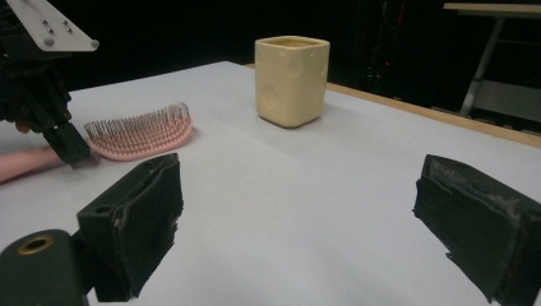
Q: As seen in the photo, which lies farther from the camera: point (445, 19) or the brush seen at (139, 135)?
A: point (445, 19)
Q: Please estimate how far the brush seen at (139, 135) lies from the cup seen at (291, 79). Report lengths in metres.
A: 0.199 m
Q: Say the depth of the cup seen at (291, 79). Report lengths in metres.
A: 0.345 m
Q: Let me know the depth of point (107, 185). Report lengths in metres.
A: 0.278 m
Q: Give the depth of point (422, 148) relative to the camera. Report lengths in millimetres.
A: 345 mm
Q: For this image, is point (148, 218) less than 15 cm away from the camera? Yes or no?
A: yes
